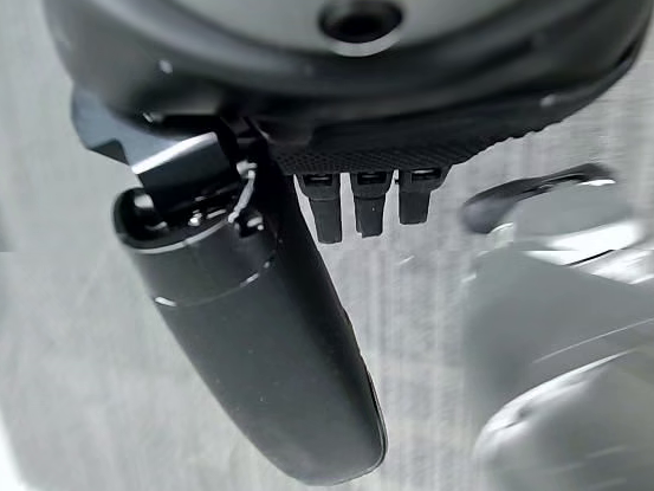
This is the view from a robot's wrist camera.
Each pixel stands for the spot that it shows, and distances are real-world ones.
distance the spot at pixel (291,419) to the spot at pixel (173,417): 1.073 m
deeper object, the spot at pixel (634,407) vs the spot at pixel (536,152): the spot at pixel (536,152)
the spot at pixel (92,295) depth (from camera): 0.972 m
